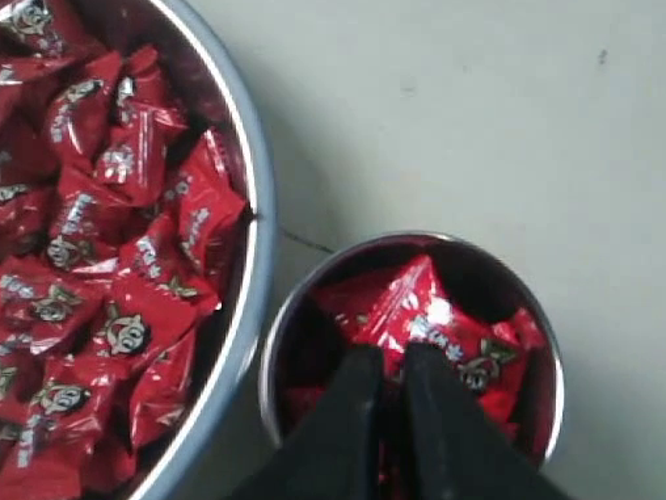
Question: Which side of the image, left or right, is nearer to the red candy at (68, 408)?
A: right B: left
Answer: B

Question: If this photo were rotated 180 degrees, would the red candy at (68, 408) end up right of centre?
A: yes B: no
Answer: A

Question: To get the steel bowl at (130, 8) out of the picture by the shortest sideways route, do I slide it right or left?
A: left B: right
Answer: A

